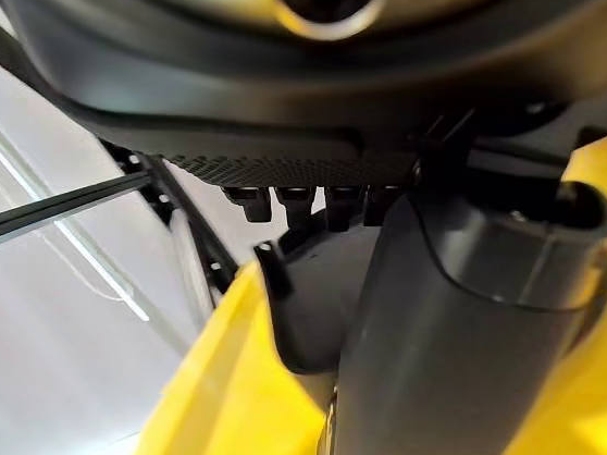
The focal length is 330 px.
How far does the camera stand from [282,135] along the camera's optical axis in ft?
0.196

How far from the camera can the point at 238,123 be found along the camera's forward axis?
0.190 ft

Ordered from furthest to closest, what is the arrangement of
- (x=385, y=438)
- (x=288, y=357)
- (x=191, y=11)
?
(x=288, y=357)
(x=385, y=438)
(x=191, y=11)

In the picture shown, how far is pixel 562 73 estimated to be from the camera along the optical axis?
46 millimetres

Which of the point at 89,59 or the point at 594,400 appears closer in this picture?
the point at 89,59

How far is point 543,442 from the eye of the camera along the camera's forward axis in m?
0.094

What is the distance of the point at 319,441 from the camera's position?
11.9cm

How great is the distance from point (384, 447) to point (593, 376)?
84 millimetres

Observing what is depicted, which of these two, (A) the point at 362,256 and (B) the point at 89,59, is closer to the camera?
(B) the point at 89,59

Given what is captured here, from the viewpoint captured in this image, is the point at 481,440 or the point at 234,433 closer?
the point at 481,440

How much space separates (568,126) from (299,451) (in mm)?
133

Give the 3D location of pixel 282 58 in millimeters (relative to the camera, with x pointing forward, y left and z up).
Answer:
(48, 3, 24)

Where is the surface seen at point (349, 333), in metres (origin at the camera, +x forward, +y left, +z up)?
(0.079, -0.011, -0.026)

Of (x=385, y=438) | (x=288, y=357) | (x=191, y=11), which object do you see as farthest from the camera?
(x=288, y=357)

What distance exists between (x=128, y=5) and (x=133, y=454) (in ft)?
0.592

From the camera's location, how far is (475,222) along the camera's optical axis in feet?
0.164

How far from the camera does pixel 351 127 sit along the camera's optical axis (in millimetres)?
58

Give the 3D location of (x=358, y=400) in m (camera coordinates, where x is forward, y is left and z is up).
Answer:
(0.076, -0.013, -0.042)

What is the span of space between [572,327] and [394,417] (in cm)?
3.9

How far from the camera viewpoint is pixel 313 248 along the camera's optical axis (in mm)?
145

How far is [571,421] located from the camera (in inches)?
3.72

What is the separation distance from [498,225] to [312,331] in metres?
0.099

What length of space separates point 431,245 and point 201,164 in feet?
0.172
